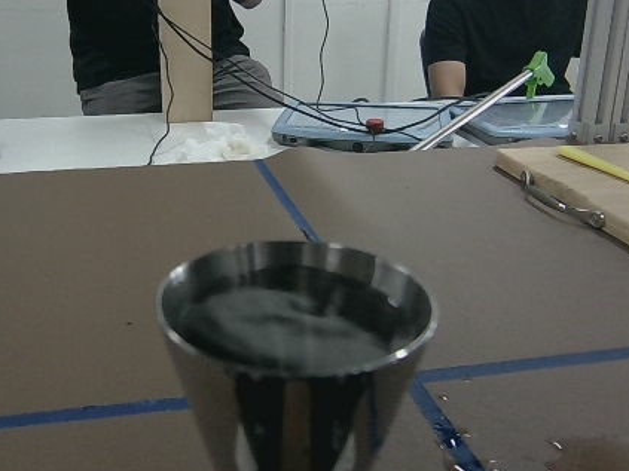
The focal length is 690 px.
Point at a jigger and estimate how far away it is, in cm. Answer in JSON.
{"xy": [296, 339], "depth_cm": 13.7}
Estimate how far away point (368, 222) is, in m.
0.571
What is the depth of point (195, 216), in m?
0.589
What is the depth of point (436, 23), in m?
1.820
